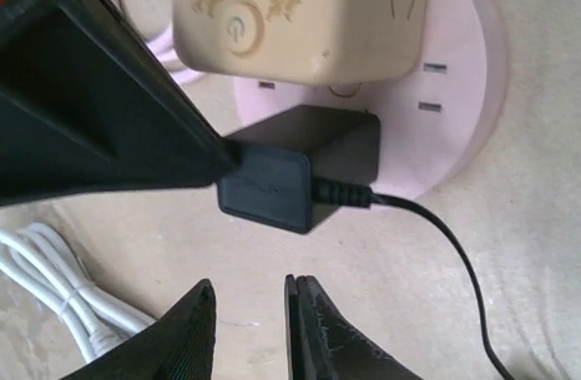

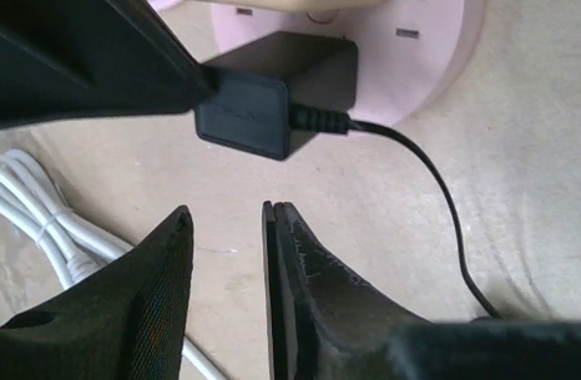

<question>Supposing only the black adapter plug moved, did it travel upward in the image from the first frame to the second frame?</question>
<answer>Yes</answer>
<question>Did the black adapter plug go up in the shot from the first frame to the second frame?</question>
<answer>Yes</answer>
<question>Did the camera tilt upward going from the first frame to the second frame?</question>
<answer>No</answer>
